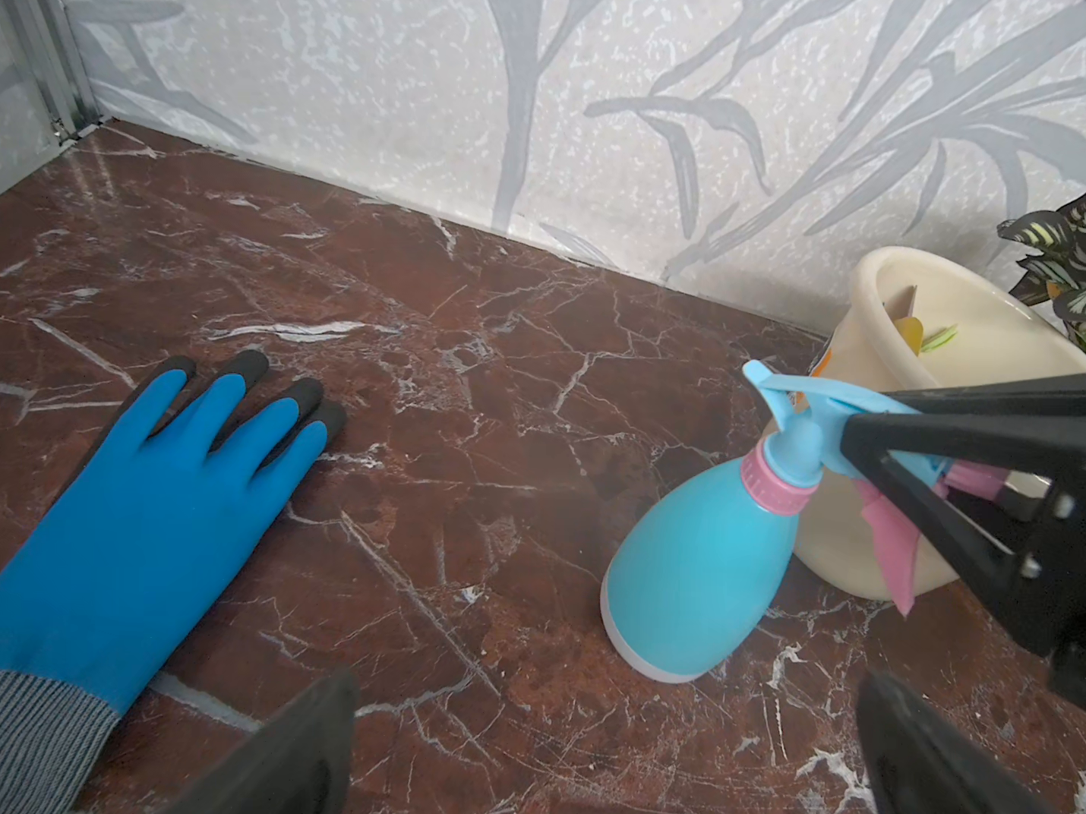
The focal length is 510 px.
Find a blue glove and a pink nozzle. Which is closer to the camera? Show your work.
Blue glove: pixel (146, 537), depth ≈ 24.8 cm
Pink nozzle: pixel (784, 499), depth ≈ 21.4 cm
Comparison: 21.4 < 24.8
Answer: pink nozzle
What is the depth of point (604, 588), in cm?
30.0
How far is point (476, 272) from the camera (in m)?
0.489
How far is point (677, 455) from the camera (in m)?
0.434
